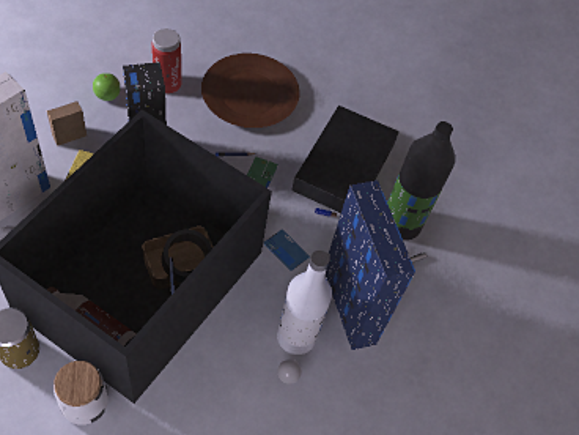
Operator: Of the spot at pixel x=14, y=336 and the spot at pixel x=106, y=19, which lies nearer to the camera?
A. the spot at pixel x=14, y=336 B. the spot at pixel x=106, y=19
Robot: A
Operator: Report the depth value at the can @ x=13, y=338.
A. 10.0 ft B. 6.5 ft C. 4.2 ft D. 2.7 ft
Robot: C
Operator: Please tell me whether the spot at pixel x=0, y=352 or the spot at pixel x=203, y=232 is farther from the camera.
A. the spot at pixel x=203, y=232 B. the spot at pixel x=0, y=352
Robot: A
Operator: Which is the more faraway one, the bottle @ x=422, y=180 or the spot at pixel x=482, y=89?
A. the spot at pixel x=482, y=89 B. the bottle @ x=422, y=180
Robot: A
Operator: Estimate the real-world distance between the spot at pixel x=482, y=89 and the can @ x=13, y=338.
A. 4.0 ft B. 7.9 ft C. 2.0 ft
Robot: A
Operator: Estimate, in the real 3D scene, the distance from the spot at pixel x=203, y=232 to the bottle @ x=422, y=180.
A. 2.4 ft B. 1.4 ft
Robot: B
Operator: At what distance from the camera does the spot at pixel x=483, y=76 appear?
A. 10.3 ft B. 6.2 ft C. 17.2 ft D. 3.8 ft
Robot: B
